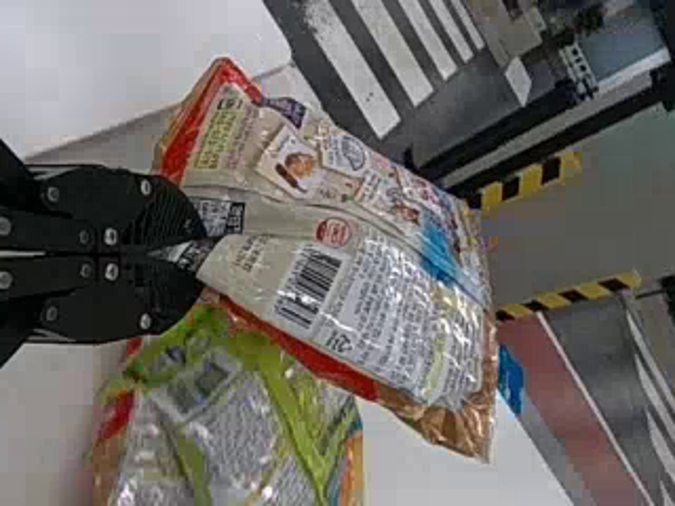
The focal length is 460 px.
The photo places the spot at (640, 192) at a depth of 1.9 m.
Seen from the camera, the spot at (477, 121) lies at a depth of 4.0 m.
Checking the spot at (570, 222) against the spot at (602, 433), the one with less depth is the spot at (570, 222).
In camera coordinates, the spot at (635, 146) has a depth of 1.8 m.
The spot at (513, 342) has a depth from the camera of 2.8 m.
